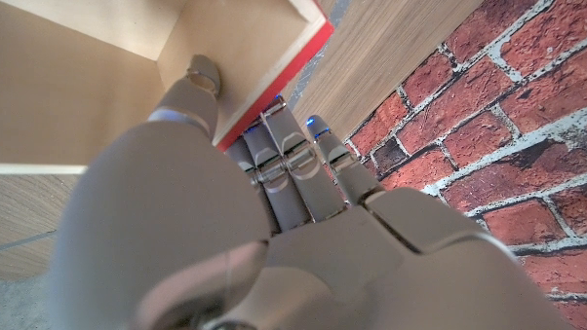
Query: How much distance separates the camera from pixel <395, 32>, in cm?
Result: ~30.1 centimetres
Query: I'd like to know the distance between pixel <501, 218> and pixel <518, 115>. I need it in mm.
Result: ~165 millimetres
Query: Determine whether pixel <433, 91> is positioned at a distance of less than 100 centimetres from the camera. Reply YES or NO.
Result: YES
